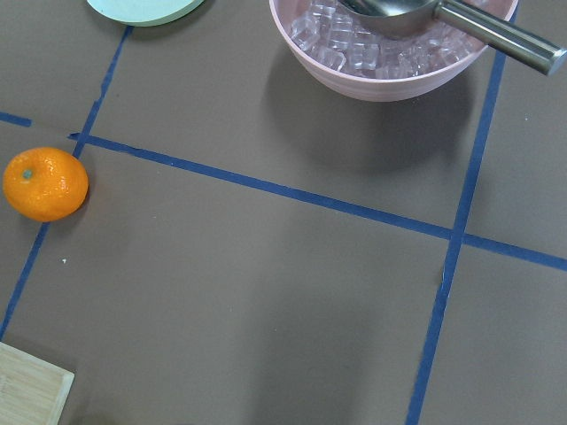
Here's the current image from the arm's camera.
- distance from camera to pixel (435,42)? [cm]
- 34.6 centimeters
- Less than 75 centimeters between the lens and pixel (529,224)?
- Yes
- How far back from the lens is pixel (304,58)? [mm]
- 330 millimeters
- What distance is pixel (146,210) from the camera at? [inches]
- 16.5 inches
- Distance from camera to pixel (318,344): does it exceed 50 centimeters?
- No
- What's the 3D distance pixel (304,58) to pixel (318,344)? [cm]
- 24.5 centimeters
